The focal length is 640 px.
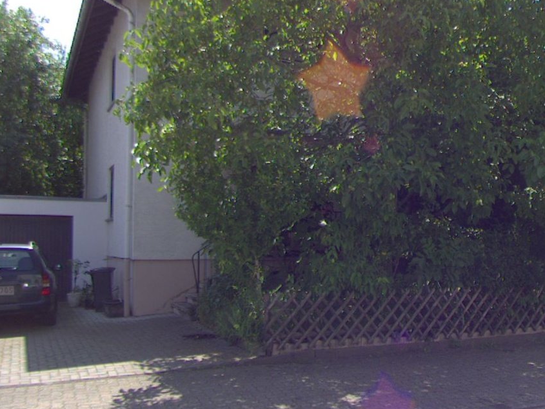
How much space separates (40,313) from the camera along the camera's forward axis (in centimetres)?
1230

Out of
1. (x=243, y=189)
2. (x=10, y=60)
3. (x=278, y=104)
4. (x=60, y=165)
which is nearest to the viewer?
(x=278, y=104)

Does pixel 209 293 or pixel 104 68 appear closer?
pixel 209 293

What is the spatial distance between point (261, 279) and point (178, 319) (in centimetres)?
164

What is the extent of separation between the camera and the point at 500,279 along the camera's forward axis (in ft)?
31.9

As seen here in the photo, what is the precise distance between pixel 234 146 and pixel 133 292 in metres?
6.06

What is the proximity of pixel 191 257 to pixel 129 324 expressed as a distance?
320cm

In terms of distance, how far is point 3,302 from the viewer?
12.3 m

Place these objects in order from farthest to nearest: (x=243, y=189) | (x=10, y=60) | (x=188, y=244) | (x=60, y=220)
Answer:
(x=10, y=60), (x=60, y=220), (x=188, y=244), (x=243, y=189)

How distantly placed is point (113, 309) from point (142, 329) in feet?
9.49

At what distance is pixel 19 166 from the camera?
899 inches

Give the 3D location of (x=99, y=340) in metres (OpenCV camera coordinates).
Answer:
(-2.28, 1.77, 9.03)

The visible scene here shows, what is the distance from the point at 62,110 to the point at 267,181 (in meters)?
18.8

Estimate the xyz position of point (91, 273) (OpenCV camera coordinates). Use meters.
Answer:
(-3.82, 1.47, 14.60)

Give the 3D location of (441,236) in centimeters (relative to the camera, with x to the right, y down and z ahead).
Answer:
(261, 47, 953)

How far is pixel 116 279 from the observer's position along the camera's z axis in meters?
14.9

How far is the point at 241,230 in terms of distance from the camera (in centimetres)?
881

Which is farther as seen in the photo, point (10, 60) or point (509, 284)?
point (10, 60)

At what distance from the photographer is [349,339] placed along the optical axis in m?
8.82

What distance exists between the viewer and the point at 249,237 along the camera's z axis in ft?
29.4

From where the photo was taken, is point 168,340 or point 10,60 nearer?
point 168,340

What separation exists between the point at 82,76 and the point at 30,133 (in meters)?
2.96

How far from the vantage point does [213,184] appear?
8710 millimetres
